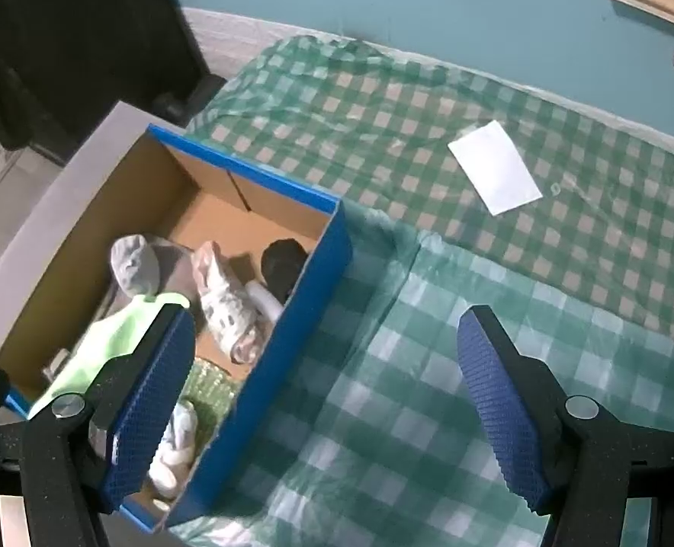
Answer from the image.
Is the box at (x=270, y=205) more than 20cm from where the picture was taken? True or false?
True.
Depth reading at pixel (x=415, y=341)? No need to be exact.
Approximately 44cm.
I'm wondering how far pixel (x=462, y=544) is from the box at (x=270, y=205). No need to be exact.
Approximately 38cm.
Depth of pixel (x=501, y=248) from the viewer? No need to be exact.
Approximately 80cm.
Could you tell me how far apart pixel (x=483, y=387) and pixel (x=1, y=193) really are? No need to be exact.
Approximately 196cm.
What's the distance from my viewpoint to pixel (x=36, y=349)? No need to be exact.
Approximately 41cm.
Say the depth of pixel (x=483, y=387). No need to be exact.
Approximately 11cm.
